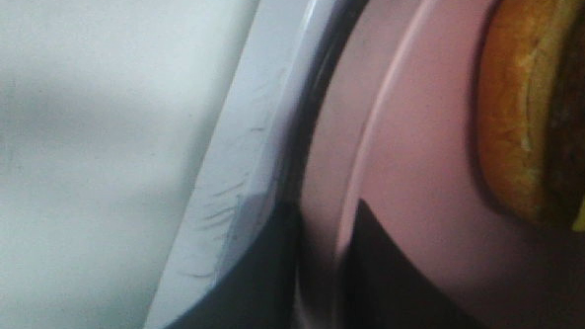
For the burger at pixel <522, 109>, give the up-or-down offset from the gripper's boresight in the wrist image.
Up by 20 millimeters
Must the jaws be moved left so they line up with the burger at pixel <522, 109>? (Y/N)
N
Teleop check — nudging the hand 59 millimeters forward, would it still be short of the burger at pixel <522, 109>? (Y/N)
N
